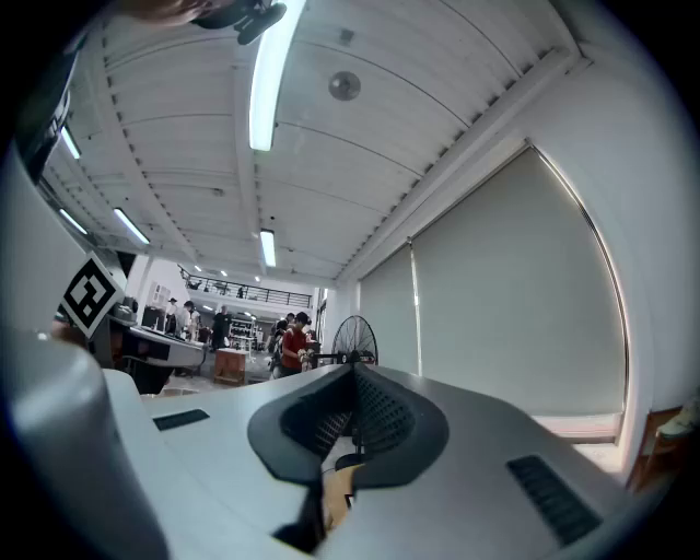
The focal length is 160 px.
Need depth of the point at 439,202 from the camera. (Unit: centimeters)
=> 181.0 centimeters or so.
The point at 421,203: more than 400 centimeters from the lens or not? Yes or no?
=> No
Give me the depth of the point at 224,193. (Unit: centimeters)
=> The depth is 210.6 centimeters.
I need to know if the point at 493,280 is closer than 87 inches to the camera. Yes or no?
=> Yes
